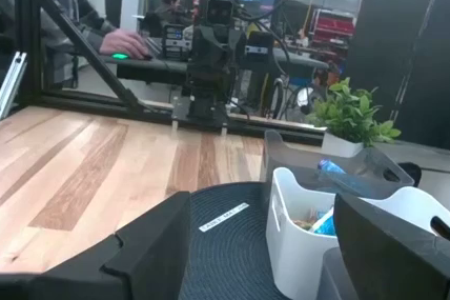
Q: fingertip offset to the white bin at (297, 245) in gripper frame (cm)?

right: 5 / down: 13 / forward: 16

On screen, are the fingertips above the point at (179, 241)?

yes

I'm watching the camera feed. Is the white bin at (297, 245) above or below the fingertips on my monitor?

below

